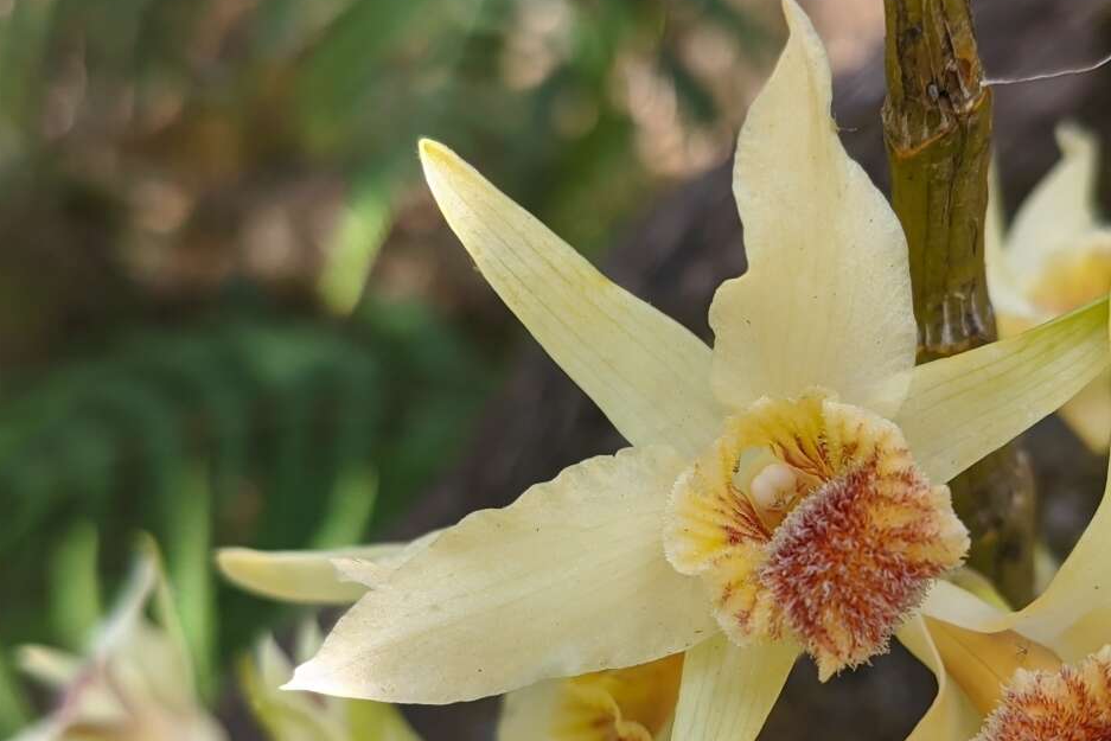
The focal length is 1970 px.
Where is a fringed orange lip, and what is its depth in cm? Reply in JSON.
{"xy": [812, 528], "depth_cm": 10.9}
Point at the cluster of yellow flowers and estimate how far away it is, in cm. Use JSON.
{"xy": [863, 572], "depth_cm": 11.1}
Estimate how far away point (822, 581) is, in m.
0.110
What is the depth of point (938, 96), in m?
0.106
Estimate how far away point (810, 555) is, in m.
0.109
